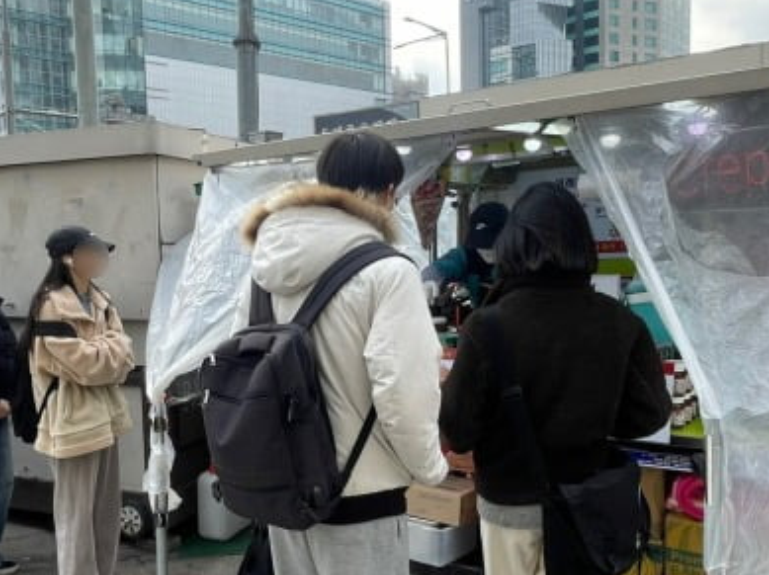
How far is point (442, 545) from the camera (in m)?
3.22
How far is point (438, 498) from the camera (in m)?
3.25
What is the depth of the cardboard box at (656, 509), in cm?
278.9
